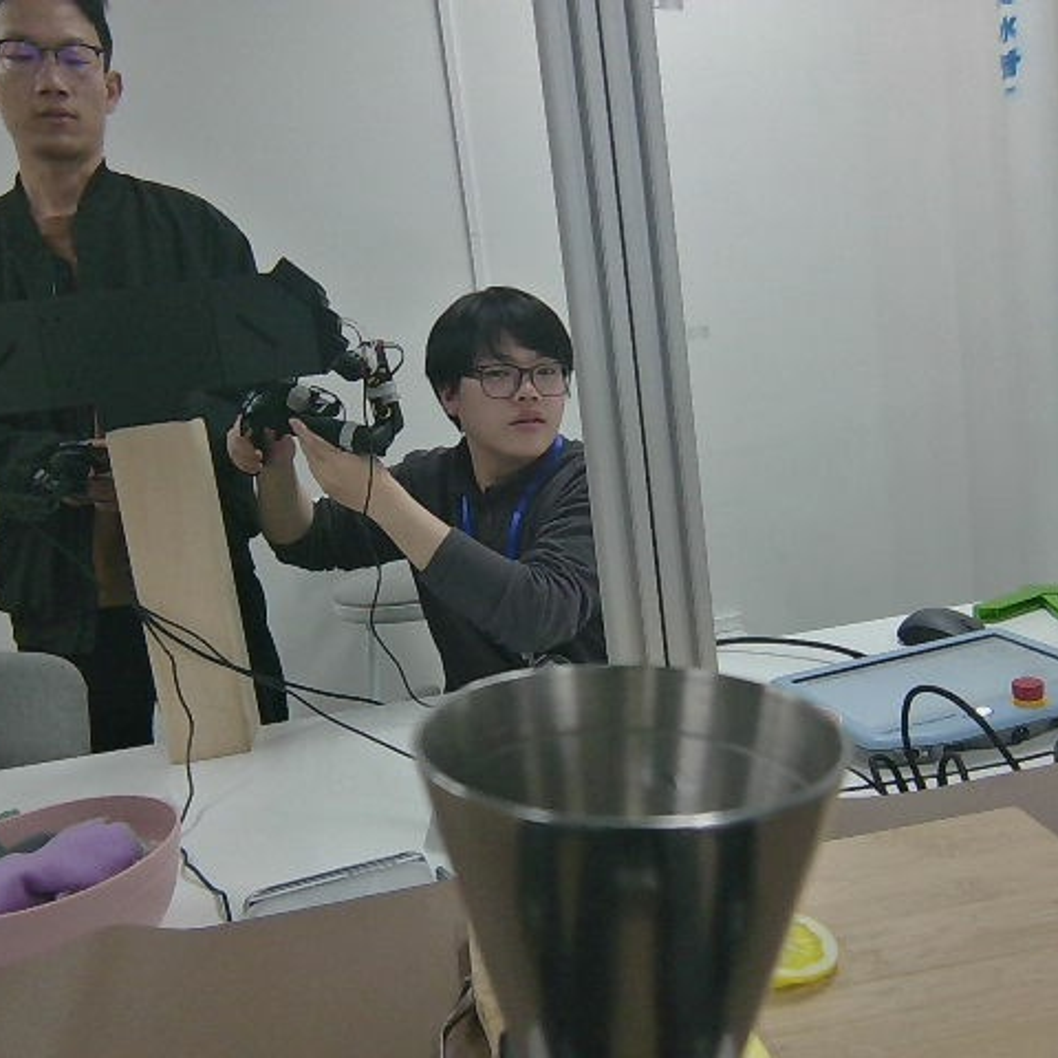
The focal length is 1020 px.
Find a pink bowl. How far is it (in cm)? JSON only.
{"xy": [131, 898], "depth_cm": 72.6}
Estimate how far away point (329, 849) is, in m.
0.929
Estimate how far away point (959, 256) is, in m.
2.633
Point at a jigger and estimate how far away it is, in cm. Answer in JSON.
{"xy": [691, 865], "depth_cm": 9.3}
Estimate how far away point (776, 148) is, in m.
2.511
